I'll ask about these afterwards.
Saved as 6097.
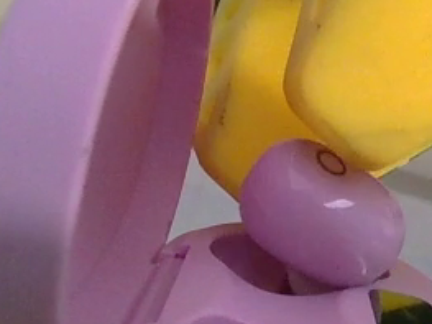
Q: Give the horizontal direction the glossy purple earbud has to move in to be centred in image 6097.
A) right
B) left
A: B
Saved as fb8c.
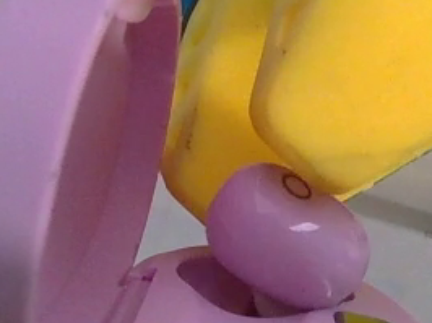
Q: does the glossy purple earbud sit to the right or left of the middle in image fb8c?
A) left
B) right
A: B
